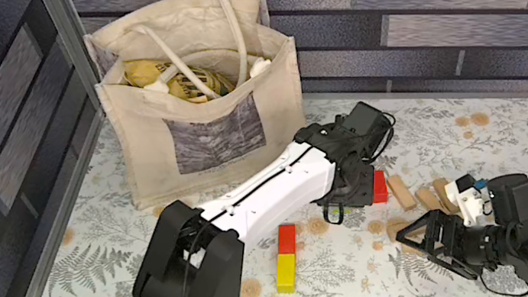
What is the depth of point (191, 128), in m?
0.89
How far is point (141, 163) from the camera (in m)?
0.98
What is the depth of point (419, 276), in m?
0.96
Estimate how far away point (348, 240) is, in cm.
100.5
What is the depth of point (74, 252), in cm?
99.5
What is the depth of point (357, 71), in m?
1.23
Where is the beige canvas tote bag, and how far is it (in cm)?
(195, 84), 91.0 cm
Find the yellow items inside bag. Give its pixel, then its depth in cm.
(136, 73), 92.3 cm
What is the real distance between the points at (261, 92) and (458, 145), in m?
0.45
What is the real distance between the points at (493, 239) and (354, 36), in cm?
55.5
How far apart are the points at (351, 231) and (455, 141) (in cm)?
31.2
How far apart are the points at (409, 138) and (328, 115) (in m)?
0.18
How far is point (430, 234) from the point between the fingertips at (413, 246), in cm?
10.2
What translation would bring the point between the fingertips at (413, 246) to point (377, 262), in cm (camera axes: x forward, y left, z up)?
8.8, 5.2, -4.4
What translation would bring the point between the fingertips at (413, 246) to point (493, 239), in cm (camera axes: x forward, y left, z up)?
-11.3, -9.9, 3.0
